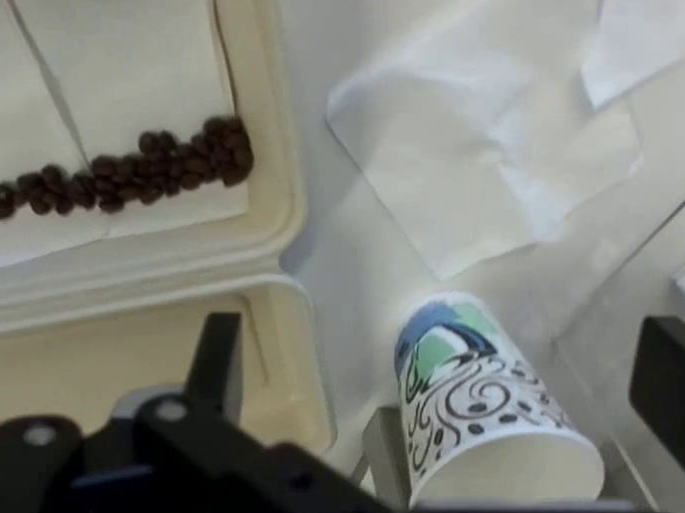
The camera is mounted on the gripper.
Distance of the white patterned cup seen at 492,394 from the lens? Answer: 32.9 cm
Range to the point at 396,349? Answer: 41.8 cm
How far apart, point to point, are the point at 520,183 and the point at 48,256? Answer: 22.8 cm
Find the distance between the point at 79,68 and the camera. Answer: 29.6 cm
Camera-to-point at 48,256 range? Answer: 32.5 cm
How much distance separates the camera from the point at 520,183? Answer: 36.7 cm
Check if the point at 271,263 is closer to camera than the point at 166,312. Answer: yep
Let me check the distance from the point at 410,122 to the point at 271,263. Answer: 9.1 cm
